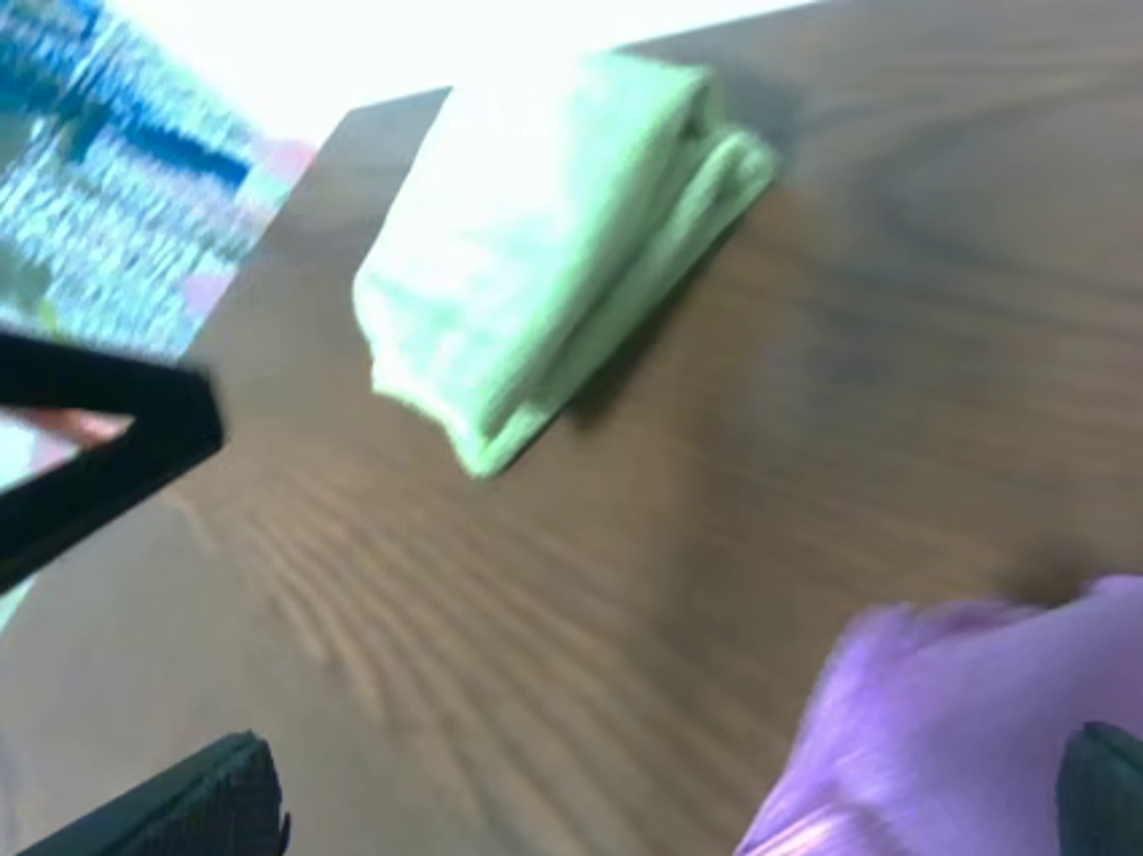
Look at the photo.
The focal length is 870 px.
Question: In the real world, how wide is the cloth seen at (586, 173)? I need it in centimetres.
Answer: 16.6

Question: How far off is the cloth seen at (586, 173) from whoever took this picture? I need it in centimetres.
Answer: 31.4

